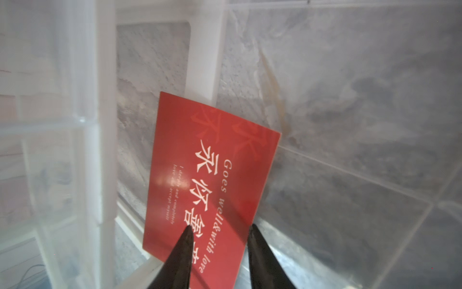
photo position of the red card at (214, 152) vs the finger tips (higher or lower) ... higher
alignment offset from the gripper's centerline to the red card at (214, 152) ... left by 6 millimeters, up by 34 millimeters
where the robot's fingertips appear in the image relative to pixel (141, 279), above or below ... above
